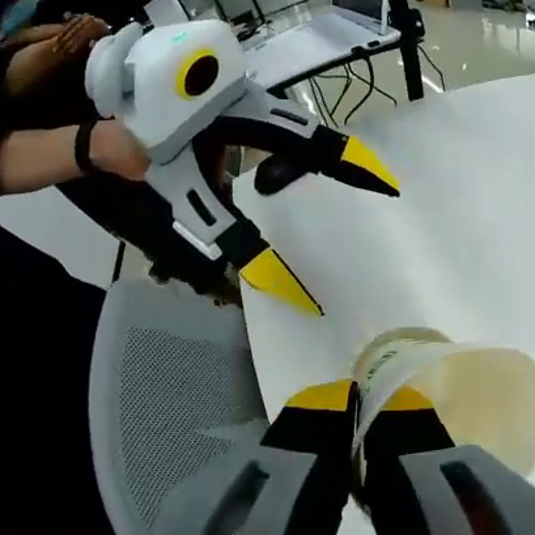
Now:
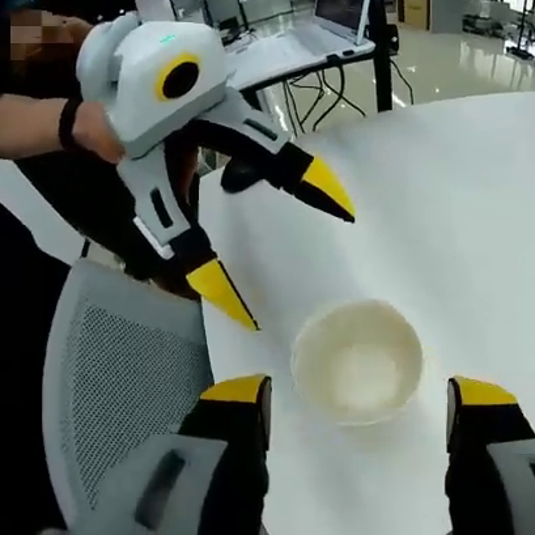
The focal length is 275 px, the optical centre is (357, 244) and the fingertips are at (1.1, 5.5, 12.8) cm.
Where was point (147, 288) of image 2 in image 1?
[186, 301]
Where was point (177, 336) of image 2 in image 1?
[219, 345]
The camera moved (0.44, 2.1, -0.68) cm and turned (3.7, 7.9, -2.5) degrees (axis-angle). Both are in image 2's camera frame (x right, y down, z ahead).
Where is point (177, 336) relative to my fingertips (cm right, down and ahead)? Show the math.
Same point in image 1: (219, 345)
Lens distortion: too large to triangulate
Depth ≈ 25.5 cm
Right of the camera ≈ -20.9 cm
Down from the camera ≈ 10.7 cm
Offset = (right, down, depth) − fingertips = (-20.9, 10.7, 25.5) − (1.1, 5.5, 12.8) = (-22.0, 5.2, 12.7) cm
Would closing now pinch that exact spot? no
